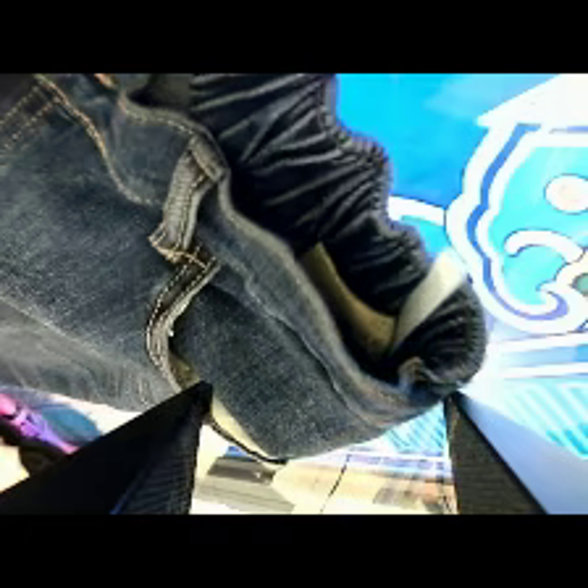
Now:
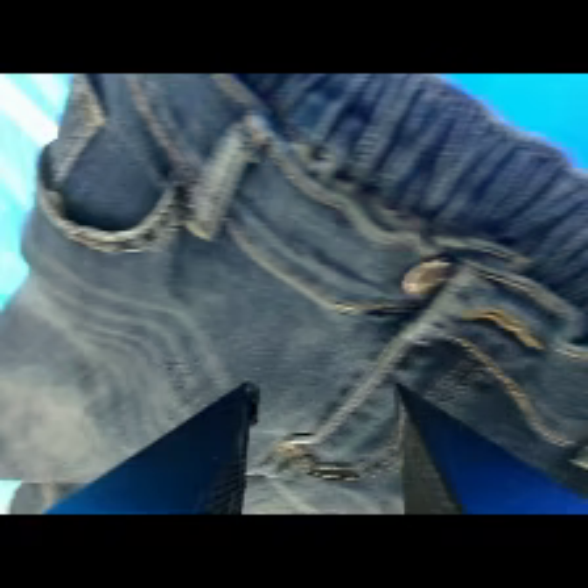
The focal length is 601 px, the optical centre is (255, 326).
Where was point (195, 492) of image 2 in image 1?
on the gripper
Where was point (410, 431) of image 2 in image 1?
on the gripper
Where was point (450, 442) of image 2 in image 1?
on the gripper
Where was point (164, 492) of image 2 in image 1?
on the gripper
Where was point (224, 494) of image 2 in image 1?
on the gripper
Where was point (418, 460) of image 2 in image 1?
on the gripper
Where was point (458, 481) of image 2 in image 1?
on the gripper
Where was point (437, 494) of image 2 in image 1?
on the gripper
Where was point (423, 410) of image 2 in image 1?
on the gripper
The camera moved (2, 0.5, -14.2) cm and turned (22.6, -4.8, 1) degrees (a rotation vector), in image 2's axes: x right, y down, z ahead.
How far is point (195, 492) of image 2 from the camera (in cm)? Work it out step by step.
In image 1: it moves with the camera, so can't triangulate
Depth by eye ≈ 11.0 cm
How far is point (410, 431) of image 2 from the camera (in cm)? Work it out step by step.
In image 1: it moves with the camera, so can't triangulate
Depth by eye ≈ 14.1 cm
